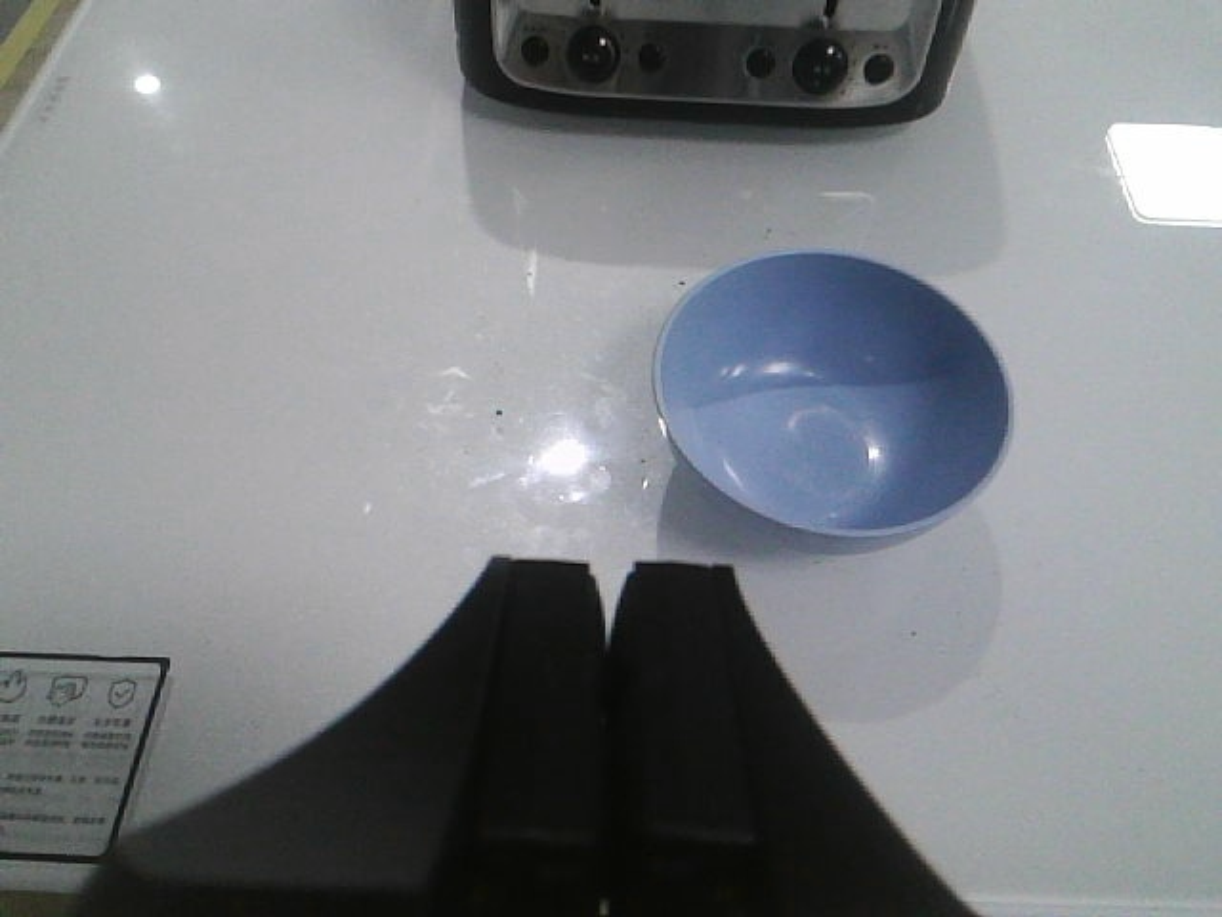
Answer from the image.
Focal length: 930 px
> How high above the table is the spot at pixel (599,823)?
Its height is 0.262 meters.
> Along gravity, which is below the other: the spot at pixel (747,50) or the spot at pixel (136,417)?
The spot at pixel (136,417) is lower.
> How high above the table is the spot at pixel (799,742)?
It's 0.255 meters up.
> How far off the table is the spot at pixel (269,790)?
It's 0.266 meters up.
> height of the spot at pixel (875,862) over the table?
Its height is 0.264 meters.
